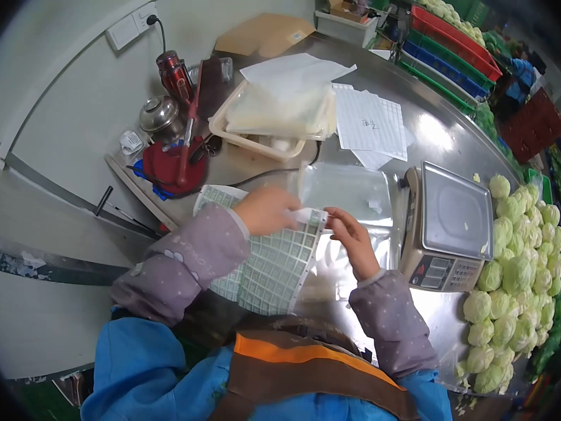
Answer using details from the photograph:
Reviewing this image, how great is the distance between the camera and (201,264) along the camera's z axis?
0.793 feet

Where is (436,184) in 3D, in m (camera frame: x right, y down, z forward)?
(0.416, -0.067, 0.465)

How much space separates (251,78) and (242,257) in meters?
0.56

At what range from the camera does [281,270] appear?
15.96 inches

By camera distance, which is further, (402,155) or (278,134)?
(402,155)

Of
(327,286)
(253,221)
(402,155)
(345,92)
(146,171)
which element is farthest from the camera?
(345,92)

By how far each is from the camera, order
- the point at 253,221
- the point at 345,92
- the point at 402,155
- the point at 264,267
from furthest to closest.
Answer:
1. the point at 345,92
2. the point at 402,155
3. the point at 264,267
4. the point at 253,221

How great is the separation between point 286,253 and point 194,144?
41.7cm

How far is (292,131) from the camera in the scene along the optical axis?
0.51m

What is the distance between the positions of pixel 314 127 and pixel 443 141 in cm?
60.5

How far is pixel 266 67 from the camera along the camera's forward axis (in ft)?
1.91

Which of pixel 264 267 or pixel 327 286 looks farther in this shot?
pixel 327 286

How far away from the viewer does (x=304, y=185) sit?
1.835ft

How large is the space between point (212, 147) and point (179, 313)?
0.48 metres

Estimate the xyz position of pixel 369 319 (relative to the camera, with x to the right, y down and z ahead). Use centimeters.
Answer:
(14.1, 17.6, 29.3)

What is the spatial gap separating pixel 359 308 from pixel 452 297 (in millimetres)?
475

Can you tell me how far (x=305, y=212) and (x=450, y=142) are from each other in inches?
31.02

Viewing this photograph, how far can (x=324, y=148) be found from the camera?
616 millimetres

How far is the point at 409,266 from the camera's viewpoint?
18.11 inches

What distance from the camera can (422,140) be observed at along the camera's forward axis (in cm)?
64.9

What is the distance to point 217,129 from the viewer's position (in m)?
0.55

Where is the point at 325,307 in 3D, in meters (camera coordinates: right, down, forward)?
(0.109, 0.237, 0.480)

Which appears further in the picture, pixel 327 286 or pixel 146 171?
pixel 146 171
